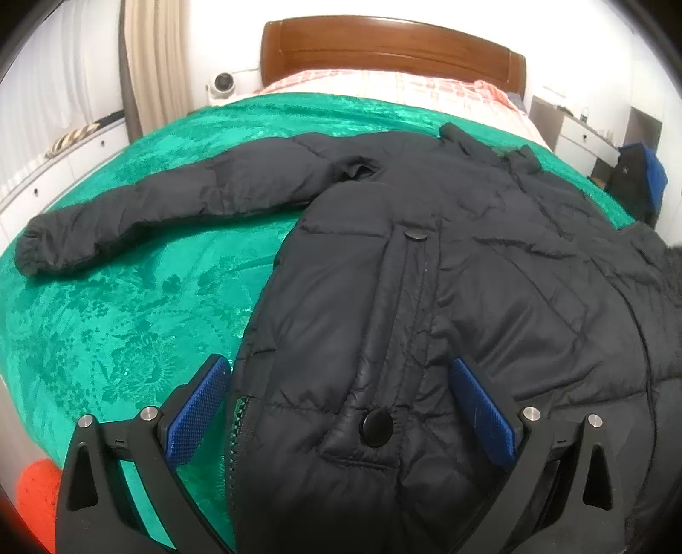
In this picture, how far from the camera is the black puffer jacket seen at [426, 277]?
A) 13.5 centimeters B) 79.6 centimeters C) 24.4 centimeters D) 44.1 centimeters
A) 13.5 centimeters
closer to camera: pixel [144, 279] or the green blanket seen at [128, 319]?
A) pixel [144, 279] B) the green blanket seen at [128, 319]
B) the green blanket seen at [128, 319]
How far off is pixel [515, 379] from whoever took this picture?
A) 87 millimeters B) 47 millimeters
A) 87 millimeters
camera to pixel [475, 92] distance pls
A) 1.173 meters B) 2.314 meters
A) 1.173 meters
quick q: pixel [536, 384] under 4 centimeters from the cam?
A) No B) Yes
A) No
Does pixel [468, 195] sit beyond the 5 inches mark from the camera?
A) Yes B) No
A) Yes
